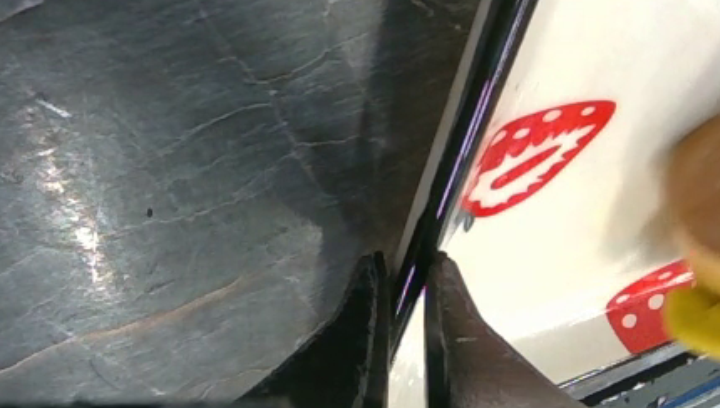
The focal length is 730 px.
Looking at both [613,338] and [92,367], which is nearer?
[92,367]

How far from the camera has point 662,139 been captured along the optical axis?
0.168 meters

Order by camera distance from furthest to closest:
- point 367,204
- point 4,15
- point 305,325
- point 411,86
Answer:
point 305,325, point 367,204, point 411,86, point 4,15

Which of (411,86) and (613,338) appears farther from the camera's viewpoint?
(613,338)

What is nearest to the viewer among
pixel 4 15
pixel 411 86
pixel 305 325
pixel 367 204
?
pixel 4 15

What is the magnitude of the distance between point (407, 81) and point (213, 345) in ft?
0.256

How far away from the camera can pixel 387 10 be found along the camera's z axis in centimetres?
10.9

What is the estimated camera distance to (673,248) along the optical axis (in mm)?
222

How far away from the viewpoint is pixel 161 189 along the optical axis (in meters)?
0.120

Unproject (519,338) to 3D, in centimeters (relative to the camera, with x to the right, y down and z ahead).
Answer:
(5.1, 4.3, 22.8)

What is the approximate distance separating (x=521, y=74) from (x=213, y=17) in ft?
0.189

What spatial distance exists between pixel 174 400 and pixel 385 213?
0.071 m

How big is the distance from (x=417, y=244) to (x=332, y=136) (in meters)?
0.029

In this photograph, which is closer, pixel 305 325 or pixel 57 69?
pixel 57 69

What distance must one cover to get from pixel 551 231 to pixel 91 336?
0.109 m

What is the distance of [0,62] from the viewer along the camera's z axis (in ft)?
0.303

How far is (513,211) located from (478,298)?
1.43 inches

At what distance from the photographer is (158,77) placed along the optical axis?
103 millimetres

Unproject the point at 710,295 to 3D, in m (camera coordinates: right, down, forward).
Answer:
(0.090, 0.024, 0.180)

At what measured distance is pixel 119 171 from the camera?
11.3cm

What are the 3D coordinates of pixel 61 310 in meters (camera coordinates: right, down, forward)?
(-0.053, 0.019, 0.134)

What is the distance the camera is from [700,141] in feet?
0.558

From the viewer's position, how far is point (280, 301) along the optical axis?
0.528ft
